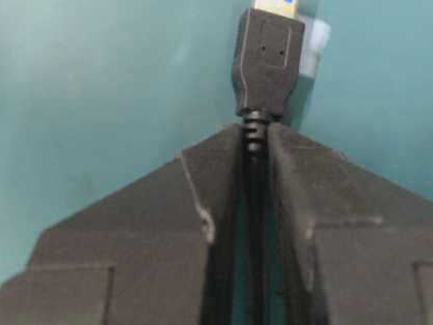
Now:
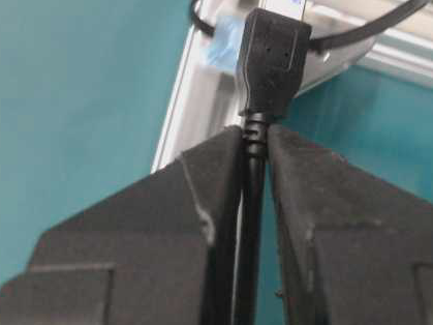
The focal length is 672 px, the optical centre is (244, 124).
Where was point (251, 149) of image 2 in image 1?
moved
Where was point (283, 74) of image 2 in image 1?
moved
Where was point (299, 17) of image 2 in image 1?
moved
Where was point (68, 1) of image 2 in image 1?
out of view
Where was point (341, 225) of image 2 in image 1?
on the gripper
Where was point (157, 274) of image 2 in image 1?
on the gripper
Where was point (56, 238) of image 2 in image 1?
on the gripper
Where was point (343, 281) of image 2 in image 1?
on the gripper
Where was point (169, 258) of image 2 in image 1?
on the gripper
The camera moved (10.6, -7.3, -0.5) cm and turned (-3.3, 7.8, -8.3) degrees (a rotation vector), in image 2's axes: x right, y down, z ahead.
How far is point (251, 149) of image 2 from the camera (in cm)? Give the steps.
Match in image 1: it moved, so can't triangulate
Depth ≈ 15.8 cm
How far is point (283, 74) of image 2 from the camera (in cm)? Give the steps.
Match in image 1: it moved, so can't triangulate
Depth ≈ 16.3 cm
